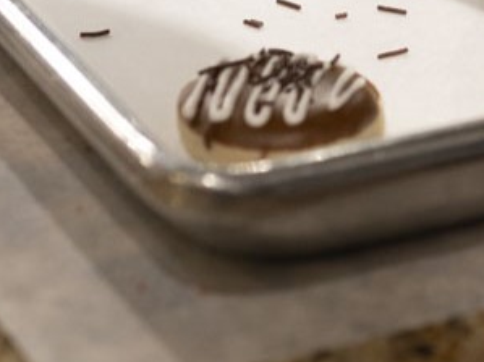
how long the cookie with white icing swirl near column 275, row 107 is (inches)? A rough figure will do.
Around 2 in
